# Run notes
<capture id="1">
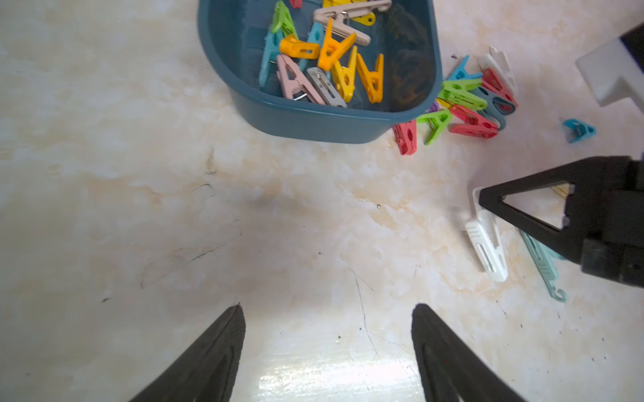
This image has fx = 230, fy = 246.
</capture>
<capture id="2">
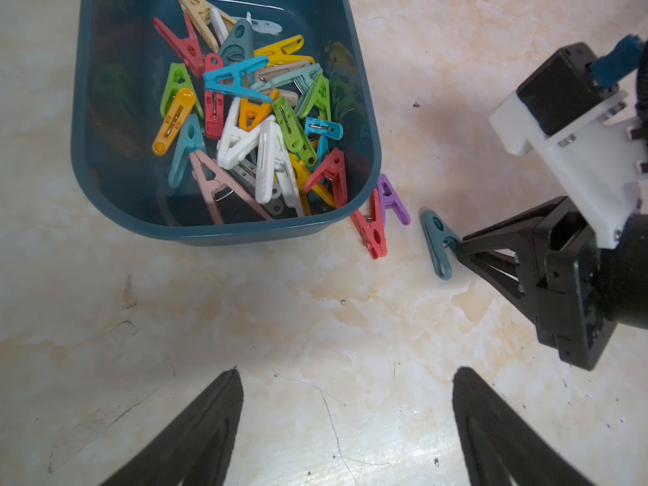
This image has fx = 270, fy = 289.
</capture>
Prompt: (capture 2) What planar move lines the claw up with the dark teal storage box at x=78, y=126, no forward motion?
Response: 128 mm left, 73 mm up

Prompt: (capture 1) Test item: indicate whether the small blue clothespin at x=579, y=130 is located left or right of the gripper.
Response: right

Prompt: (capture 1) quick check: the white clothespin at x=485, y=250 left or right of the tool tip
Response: right

